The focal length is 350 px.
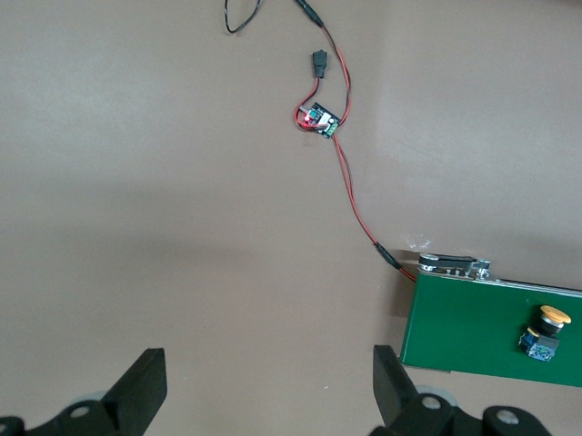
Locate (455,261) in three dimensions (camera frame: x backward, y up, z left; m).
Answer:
(-0.537, -0.060, -0.247)

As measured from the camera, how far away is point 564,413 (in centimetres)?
64.3

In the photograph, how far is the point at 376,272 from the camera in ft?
1.949

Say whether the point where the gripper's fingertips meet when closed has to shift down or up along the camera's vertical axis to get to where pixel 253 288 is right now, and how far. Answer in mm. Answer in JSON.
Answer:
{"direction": "down", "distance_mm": 51}

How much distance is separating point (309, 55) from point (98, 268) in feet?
1.594

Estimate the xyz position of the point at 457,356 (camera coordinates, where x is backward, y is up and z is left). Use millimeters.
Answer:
(-544, -210, -255)

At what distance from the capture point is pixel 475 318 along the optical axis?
0.536 meters

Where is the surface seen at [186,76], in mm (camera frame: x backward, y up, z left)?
(-535, 222, 163)

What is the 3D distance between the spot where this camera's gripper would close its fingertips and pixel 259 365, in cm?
50.0

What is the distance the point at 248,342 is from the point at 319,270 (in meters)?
0.180

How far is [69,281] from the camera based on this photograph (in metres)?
0.591

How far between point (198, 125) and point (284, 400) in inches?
19.64

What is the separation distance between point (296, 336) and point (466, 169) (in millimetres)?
398

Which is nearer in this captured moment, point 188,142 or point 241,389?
point 188,142

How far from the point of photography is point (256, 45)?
52.8 centimetres

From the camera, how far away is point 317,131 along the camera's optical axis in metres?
0.552

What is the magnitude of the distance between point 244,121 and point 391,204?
27.1 cm

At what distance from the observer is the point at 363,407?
63.9 cm

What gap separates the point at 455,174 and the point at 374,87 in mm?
191

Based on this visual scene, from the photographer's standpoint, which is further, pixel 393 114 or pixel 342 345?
pixel 342 345

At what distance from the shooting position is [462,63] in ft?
1.751

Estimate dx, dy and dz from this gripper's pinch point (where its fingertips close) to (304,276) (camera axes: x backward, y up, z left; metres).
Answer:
(-0.431, -0.030, -0.028)

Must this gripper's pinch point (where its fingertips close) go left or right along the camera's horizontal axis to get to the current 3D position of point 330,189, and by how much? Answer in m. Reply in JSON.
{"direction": "right", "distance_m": 0.069}

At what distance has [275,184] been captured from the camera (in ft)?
1.860
